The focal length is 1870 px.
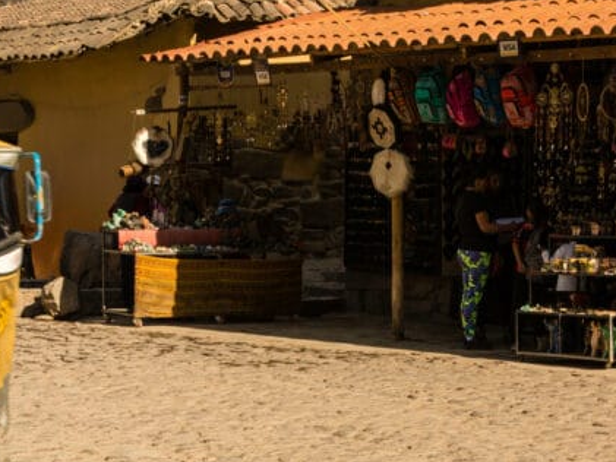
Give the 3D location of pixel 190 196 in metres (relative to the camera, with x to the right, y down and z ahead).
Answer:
(-1.39, -0.41, 22.22)

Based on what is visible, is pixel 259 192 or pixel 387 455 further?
pixel 259 192

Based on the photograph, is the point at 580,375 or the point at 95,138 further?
the point at 95,138

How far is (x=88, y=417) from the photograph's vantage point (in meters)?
13.1

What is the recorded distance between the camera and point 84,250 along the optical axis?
20.9 meters

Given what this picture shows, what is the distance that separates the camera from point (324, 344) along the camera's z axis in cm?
1792

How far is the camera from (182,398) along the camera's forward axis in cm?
1418

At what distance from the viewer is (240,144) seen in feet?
73.7

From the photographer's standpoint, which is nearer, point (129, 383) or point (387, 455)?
point (387, 455)

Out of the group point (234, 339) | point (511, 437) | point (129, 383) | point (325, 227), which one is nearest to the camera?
point (511, 437)

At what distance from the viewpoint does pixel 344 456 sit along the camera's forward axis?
454 inches

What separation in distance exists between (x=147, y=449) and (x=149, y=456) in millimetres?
290

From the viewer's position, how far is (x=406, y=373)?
1586 centimetres

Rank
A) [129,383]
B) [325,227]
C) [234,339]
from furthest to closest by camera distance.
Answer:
[325,227]
[234,339]
[129,383]

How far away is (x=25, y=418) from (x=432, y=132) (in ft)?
27.6

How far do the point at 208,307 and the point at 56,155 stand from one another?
20.1 feet

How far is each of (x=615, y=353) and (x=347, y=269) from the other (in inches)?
252

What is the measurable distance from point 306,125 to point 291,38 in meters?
2.72

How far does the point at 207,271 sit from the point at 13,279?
9878 millimetres

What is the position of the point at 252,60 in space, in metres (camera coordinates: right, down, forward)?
(-0.58, -1.78, 19.61)

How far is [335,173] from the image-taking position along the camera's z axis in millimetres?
22327

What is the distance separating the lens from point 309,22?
20.8 m

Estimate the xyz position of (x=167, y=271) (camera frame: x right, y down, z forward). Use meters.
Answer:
(-1.47, 0.42, 19.61)
